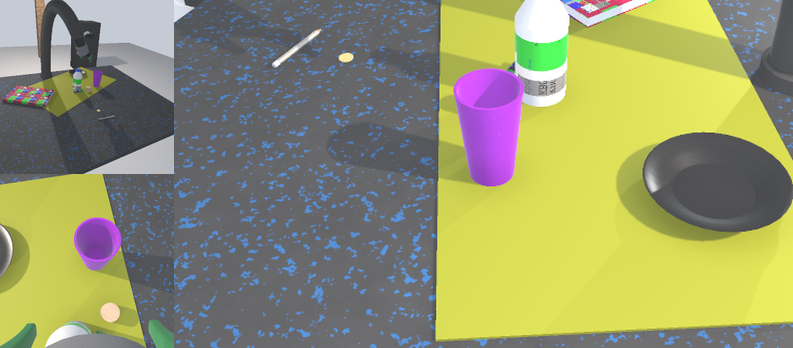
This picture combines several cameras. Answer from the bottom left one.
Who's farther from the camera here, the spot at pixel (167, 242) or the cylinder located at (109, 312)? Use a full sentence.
Measured from the camera, the farther of the spot at pixel (167, 242) and the cylinder located at (109, 312) is the spot at pixel (167, 242).
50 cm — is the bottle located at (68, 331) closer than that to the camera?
Yes.
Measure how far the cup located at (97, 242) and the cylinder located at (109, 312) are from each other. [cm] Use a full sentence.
The estimated distance from the cylinder located at (109, 312) to the cup located at (97, 242) is 13 cm.
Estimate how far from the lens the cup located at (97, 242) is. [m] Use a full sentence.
The range from the camera to the cup located at (97, 242) is 0.34 m.
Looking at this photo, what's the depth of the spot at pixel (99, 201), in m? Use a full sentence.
In camera coordinates, the spot at pixel (99, 201) has a depth of 0.39 m.
